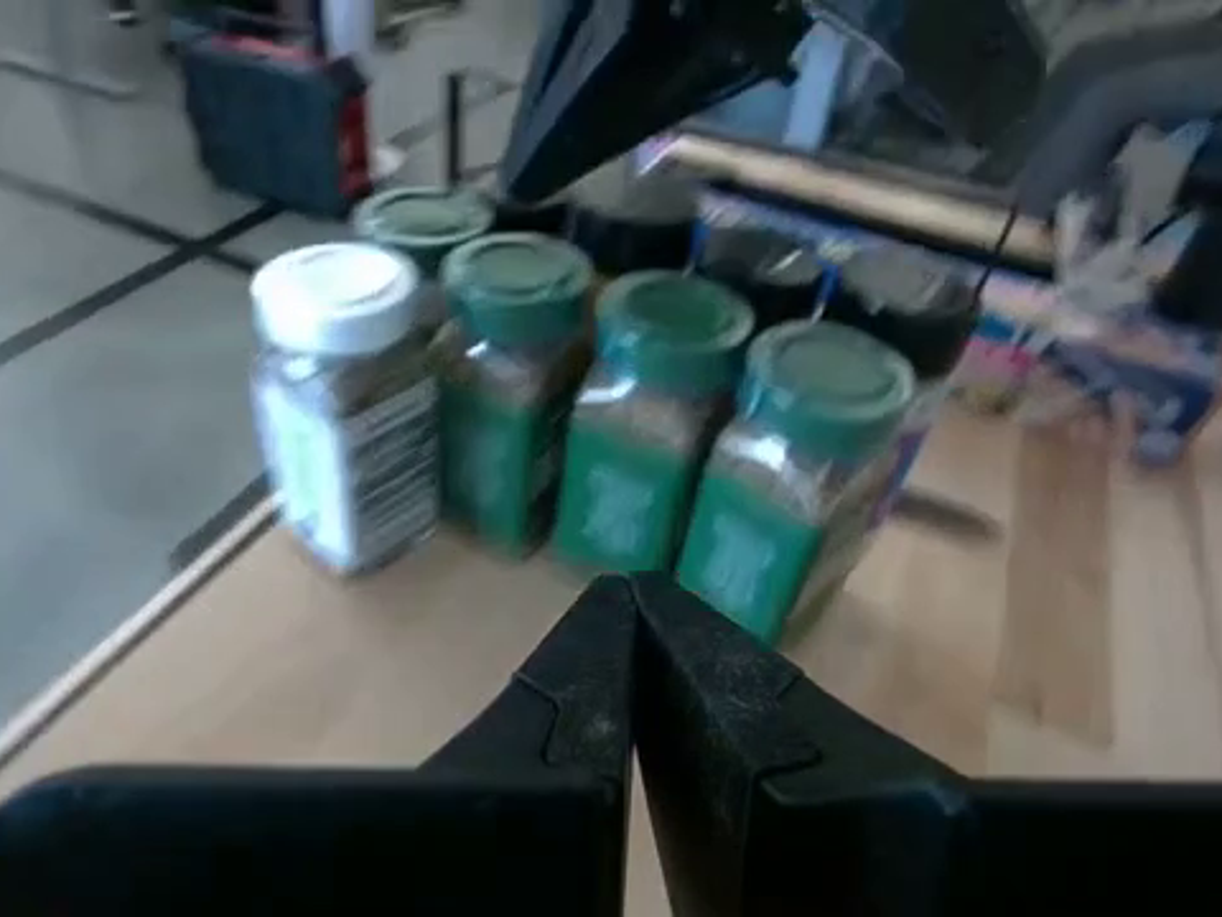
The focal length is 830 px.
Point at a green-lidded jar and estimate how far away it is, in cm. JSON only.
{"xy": [675, 322], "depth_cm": 23.1}
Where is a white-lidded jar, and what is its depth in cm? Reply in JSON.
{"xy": [342, 368], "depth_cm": 23.3}
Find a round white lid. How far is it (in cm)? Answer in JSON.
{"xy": [337, 291], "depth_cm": 23.1}
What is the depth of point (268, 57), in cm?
210.6
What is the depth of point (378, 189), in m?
2.457
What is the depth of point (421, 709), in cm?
25.4
